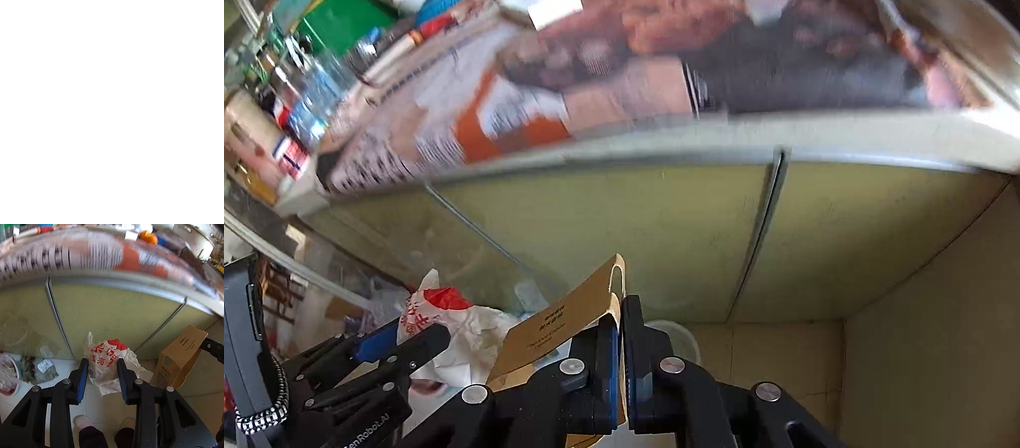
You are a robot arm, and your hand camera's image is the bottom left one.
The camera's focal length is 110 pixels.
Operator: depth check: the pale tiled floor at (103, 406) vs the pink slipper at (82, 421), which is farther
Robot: The pale tiled floor is further.
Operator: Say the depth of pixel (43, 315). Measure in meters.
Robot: Roughly 0.271 meters.
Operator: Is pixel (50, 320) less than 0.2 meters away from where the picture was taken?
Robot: no
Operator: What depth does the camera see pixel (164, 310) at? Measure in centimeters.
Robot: Its depth is about 29.3 centimeters.
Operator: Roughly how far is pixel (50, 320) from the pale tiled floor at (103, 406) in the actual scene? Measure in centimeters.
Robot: They're about 66.0 centimeters apart.
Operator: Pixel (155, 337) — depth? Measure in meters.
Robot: Somewhere near 0.453 meters.
